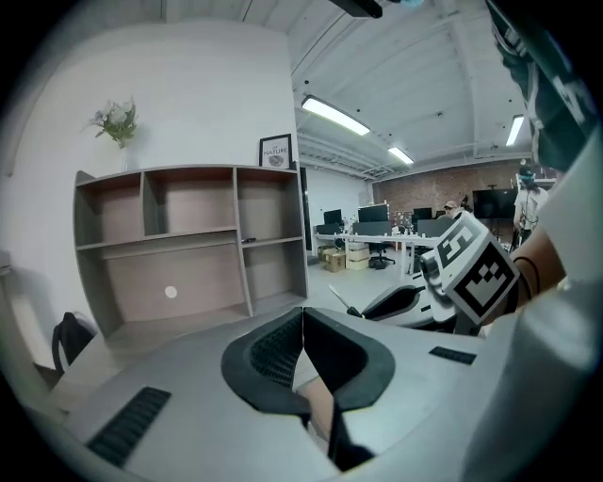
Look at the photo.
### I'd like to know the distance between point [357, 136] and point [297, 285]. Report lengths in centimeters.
336 cm.

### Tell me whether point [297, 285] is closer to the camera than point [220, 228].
No.

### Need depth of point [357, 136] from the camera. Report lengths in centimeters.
258 cm.

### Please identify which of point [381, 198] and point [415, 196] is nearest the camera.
Point [415, 196].

